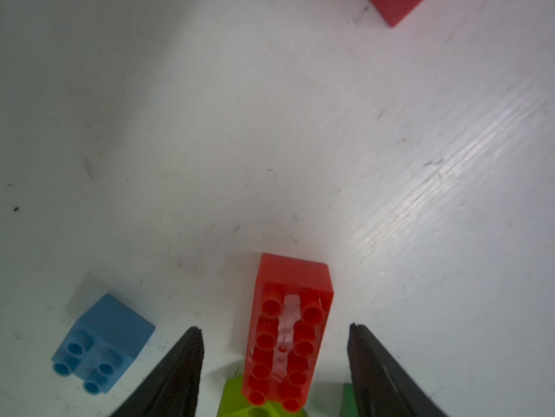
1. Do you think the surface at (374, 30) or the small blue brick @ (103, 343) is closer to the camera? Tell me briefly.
Looks like the surface at (374, 30).
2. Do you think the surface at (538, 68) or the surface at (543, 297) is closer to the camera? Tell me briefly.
Looks like the surface at (538, 68).
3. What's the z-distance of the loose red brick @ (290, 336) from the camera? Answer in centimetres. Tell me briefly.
Looks like 10.0 centimeters.
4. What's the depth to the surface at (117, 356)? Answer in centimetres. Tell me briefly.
About 11.1 centimeters.
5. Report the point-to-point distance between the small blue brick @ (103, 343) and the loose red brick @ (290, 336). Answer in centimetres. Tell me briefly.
approx 8.7 centimeters
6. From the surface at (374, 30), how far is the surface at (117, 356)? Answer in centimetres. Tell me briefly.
About 16.7 centimeters apart.
